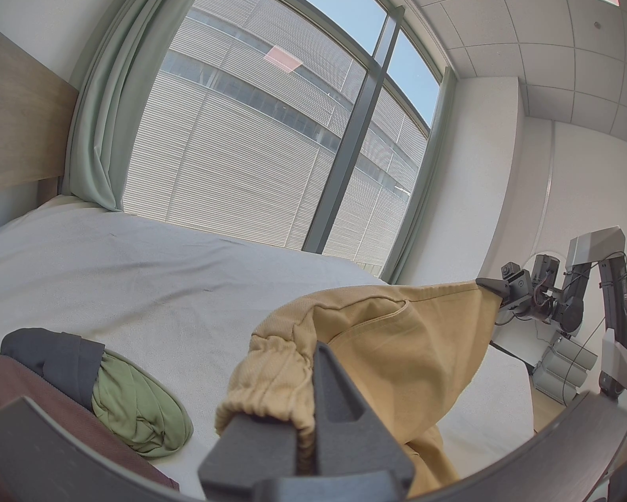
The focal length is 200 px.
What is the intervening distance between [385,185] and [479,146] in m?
1.165

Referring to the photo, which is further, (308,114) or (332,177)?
(332,177)

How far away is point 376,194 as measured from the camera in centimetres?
174.5

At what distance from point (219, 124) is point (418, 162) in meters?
2.032

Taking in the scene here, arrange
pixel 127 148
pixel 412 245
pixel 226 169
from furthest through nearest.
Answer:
pixel 412 245 > pixel 226 169 > pixel 127 148

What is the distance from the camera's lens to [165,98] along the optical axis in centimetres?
70.0

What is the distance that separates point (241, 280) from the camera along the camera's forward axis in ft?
2.059

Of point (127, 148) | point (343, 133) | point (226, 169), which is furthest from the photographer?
point (343, 133)

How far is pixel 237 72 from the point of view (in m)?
0.853

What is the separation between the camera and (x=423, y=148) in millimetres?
2027

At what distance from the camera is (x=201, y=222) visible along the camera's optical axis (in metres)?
1.067

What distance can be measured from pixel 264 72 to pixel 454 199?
6.572 feet

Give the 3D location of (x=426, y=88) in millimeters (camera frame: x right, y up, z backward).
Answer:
(1353, 1855, -1783)

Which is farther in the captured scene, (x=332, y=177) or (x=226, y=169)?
(x=332, y=177)

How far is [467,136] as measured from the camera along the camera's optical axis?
1.696 metres

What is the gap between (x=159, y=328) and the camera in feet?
0.980

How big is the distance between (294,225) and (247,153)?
583 millimetres

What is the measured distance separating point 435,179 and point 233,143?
78.89 inches

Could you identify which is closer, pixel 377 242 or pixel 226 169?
pixel 226 169

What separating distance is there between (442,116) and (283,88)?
1850mm

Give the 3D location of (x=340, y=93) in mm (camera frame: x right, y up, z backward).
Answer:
(218, 1181, -1280)

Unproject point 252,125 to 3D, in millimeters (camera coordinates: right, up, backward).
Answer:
(-351, 728, -1024)

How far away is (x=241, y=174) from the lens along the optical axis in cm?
109.7
